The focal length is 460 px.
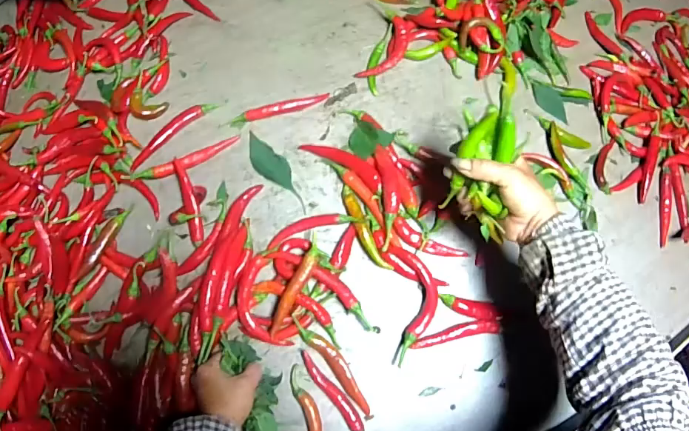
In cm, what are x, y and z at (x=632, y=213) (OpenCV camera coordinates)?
(43.5, -0.8, 59.2)

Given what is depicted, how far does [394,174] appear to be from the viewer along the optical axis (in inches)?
22.25

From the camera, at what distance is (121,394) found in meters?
0.507

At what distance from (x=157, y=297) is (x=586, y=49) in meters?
0.755

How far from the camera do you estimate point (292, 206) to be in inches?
23.34

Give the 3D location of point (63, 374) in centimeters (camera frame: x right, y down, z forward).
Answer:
(-36.4, 20.0, 48.1)

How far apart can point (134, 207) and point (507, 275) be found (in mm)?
516

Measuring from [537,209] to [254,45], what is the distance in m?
0.472

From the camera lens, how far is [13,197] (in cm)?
55.5

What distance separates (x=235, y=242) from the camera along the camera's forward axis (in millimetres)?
560

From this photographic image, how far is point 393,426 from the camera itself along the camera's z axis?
52.7 cm

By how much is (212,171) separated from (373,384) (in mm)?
351

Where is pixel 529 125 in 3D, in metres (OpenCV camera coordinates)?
(0.266, -0.132, 0.612)

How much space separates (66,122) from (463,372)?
2.233ft

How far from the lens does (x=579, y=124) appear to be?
2.021ft

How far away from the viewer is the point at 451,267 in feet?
1.859

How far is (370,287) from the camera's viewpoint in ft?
1.859
